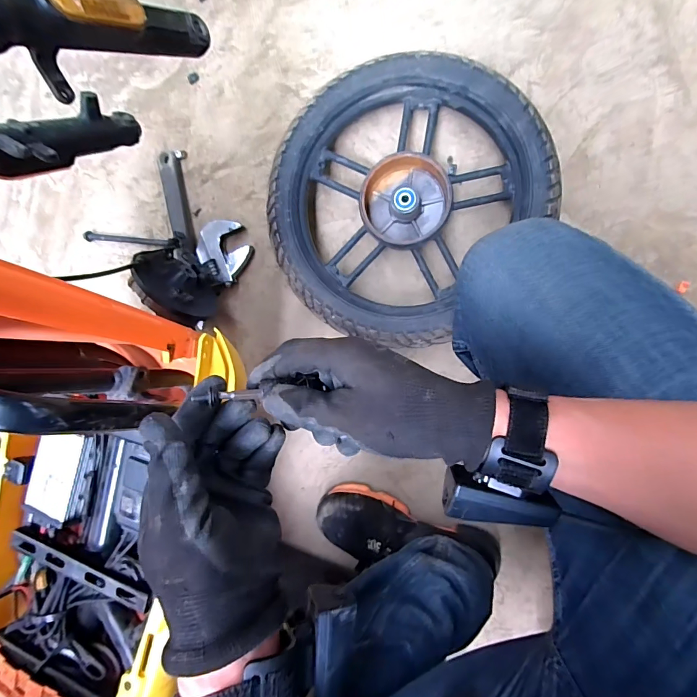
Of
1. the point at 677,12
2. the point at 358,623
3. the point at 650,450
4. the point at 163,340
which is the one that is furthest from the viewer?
the point at 677,12

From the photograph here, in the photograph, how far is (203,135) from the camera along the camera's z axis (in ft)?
2.072

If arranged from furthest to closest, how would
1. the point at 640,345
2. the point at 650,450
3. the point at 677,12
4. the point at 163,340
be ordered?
the point at 677,12 → the point at 163,340 → the point at 640,345 → the point at 650,450

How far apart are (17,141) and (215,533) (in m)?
0.359

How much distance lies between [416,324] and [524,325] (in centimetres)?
24.4

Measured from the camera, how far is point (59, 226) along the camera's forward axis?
68.5 centimetres

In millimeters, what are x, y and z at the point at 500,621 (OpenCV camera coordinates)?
(235, 421, 608)

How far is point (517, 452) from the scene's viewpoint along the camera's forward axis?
0.217 m

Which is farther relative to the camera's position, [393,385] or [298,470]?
[298,470]

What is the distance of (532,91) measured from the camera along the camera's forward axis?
1.800 ft

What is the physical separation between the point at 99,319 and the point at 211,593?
0.188m

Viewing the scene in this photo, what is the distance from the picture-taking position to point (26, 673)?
43.9 centimetres

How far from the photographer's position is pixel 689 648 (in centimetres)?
24.1

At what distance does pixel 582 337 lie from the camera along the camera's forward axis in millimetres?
271

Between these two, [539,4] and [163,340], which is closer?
[163,340]

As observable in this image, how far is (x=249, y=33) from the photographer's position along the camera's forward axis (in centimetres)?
61.2

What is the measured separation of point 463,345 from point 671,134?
0.457 m

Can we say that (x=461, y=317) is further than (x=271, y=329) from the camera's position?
No

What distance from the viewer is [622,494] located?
0.713ft

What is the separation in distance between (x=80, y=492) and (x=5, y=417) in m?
0.331

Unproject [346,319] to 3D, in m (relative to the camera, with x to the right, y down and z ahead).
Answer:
(-0.002, -0.040, 0.535)

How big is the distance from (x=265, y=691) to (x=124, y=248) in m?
0.672

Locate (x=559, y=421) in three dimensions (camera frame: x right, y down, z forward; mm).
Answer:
(115, 40, 214)
